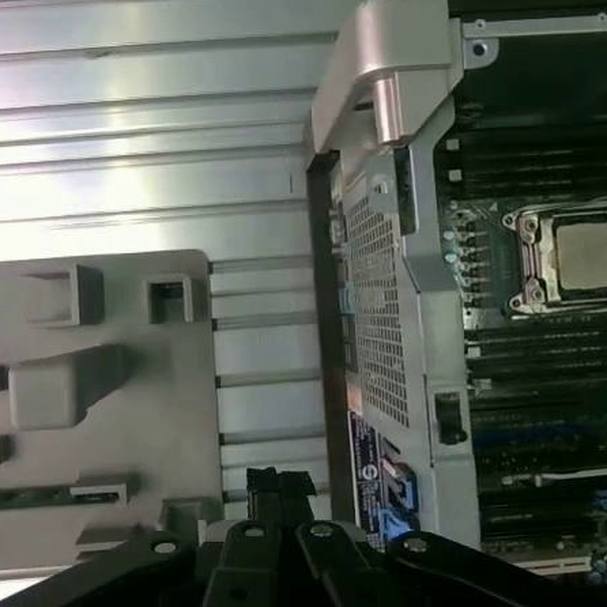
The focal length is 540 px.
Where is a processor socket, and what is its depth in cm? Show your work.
Position in the image: (580, 247)
Edges: (575, 202), (584, 310)
Size in the image = √((584 - 575)² + (310 - 202)²) = 108 px
Actual size ≈ 7.3 cm
Depth = focal length · actual size / size in the image = 540 · 7.3 / 108 = 36.5 cm
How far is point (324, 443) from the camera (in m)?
0.374
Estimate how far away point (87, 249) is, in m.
0.374
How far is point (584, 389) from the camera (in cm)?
35.9
